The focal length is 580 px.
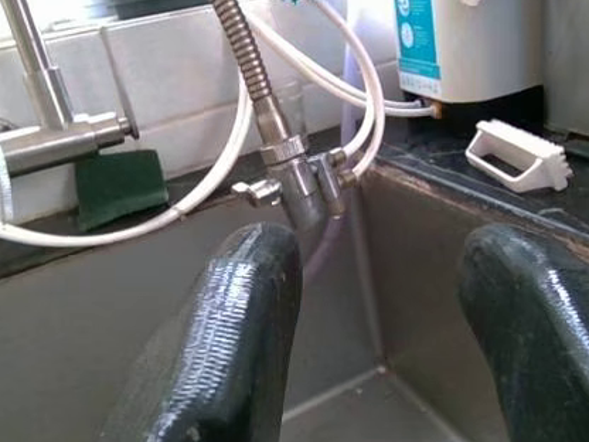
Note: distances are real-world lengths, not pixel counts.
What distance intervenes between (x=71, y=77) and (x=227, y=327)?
1.281 feet

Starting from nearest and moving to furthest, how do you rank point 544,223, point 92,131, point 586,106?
point 544,223, point 586,106, point 92,131

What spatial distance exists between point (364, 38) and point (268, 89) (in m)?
0.206

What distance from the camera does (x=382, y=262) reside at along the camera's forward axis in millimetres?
466

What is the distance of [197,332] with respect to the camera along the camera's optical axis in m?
0.065

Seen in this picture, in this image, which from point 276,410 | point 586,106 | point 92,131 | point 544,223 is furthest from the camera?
point 92,131

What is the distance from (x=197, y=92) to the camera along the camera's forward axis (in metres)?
0.461

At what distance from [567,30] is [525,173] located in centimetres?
10.6

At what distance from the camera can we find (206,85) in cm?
46.2

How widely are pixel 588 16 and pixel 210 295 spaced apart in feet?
1.133

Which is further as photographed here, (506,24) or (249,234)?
(506,24)

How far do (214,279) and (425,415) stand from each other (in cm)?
45.6

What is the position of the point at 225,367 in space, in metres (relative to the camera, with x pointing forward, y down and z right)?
(0.062, 0.016, -0.007)

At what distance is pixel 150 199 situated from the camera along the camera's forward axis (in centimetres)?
41.5

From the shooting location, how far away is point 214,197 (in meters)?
0.430

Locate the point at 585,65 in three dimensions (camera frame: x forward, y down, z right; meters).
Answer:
(0.338, -0.098, 0.185)

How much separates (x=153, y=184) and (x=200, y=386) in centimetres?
38.8

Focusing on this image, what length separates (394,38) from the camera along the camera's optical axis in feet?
1.642

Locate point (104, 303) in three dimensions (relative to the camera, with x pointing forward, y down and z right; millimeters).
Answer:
(421, 60, -136)

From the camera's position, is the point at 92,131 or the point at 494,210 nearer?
the point at 494,210

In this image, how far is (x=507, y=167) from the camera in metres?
0.345

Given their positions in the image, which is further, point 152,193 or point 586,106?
point 152,193

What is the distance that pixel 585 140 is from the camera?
35.5cm
